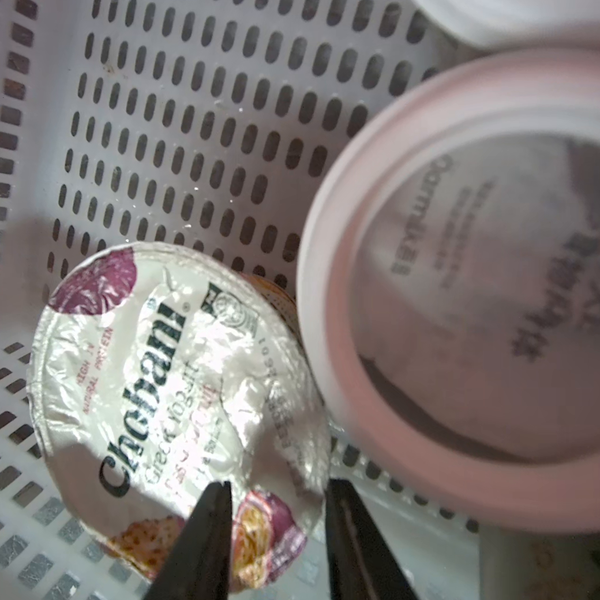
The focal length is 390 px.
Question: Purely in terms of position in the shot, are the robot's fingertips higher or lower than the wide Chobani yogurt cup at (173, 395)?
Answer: lower

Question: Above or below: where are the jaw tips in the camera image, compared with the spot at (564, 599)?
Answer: above

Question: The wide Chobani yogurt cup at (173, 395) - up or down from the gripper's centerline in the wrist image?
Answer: up

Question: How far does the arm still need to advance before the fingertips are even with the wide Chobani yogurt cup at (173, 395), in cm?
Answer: 2.1

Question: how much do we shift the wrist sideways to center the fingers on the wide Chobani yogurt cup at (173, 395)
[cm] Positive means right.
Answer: -2.8

